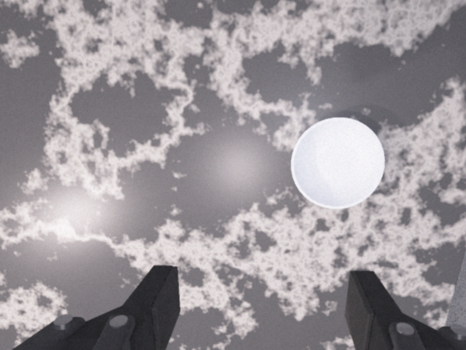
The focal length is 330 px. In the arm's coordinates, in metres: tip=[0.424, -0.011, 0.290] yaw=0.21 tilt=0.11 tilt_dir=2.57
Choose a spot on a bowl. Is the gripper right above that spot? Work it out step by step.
Bowl: pixel (337, 163)
Spot straight below the gripper: (285, 162)
Offset right in the image ≈ 0.067 m
Offset up in the image ≈ 0.003 m
Image right, in the arm's axes = (cos(yaw), sin(yaw)) = (cos(0.21), sin(0.21)) = (0.978, 0.208)
Image up, in the arm's axes = (-sin(yaw), cos(yaw)) = (-0.208, 0.978)
Move = offset right × image right + offset up × image up = 0.067 × (0.978, 0.208) + 0.003 × (-0.208, 0.978) = (0.065, 0.017) m
New position = tip + move = (0.424, -0.011) + (0.065, 0.017) = (0.489, 0.006) m
Length of the move = √(0.065² + 0.017²) = 0.067 m
Lined up (within 0.02 m)? 0.067 ≥ 0.02, so no
